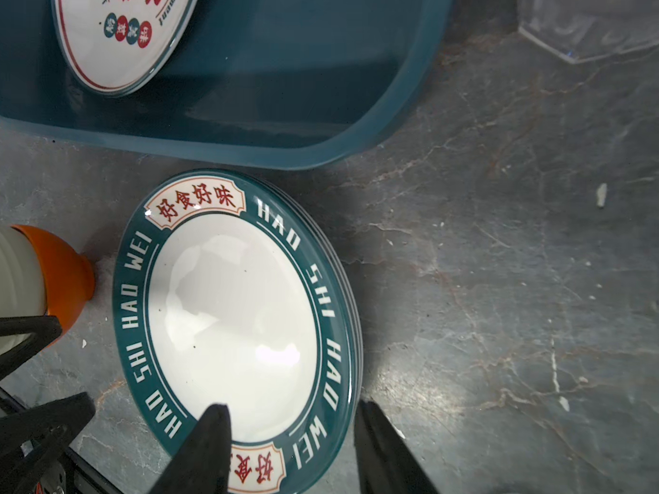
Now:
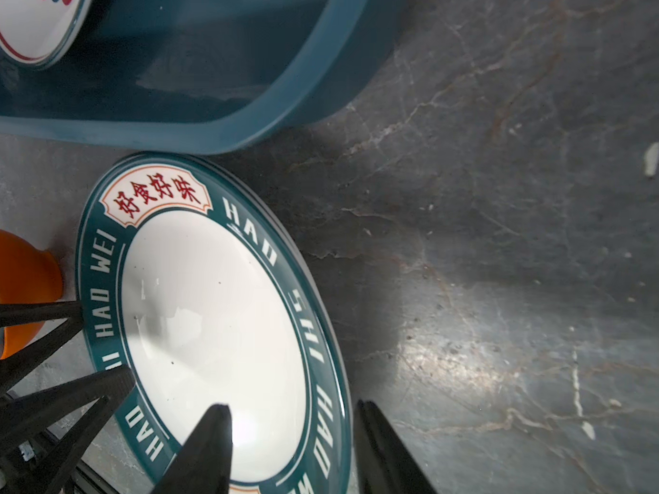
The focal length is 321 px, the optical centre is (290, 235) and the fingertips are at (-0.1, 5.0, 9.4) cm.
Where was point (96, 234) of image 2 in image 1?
[134, 235]
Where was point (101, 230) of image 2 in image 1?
[140, 232]
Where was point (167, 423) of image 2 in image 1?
[184, 403]
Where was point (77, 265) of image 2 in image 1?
[114, 263]
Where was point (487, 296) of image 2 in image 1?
[485, 295]
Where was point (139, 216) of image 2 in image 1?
[176, 219]
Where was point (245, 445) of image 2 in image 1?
[261, 411]
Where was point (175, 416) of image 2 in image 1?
[193, 397]
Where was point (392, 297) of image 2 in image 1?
[408, 297]
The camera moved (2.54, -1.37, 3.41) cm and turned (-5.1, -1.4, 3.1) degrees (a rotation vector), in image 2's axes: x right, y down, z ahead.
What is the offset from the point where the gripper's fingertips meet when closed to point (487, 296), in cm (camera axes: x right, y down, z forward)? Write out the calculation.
In image 1: (485, 295)
Lens distortion: small
Without the rotation = (485, 295) rotated by (5.1, 1.4, -3.1) degrees = (496, 256)
Shift in y = 256 - 296 = -40 px
Pixels from centre = 256 - 235 = 21 px
Depth = (focal length * move down - pixels from centre * move ahead) / shift = (321 * (-1.37) - 21 * 3.41) / (-40) = (-439.77 - 71.61) / (-40) = -511.38 / (-40) = 12.8 cm
Right of the camera = (x - centre x) * depth / focal length = (487 - 290) * 12.8 / 321 = 7.9 cm
Down from the camera = (y - centre y) * depth / focal length = (296 - 235) * 12.8 / 321 = 2.4 cm
Offset = (right, down, depth) - fingertips = (7.9, 2.4, 12.8) - (-0.1, 5.0, 9.4) = (8.0, -2.6, 3.4) cm
If I closed now, would that point be between the fingertips? no
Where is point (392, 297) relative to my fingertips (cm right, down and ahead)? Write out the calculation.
In image 1: (408, 297)
Lens distortion: small
Without the rotation = (408, 297) rotated by (5.1, 1.4, -3.1) degrees = (418, 262)
Shift in y = 262 - 297 = -35 px
Pixels from centre = 262 - 235 = 27 px
Depth = (focal length * move down - pixels from centre * move ahead) / shift = (321 * (-1.37) - 27 * 3.41) / (-35) = (-439.77 - 92.07) / (-35) = -531.84 / (-35) = 15.2 cm
Right of the camera ~ 4.9 cm
Down from the camera ~ 2.8 cm
Offset = (right, down, depth) - fingertips = (4.9, 2.8, 15.2) - (-0.1, 5.0, 9.4) = (5.0, -2.2, 5.8) cm
If I closed now, would that point be between the fingertips? no
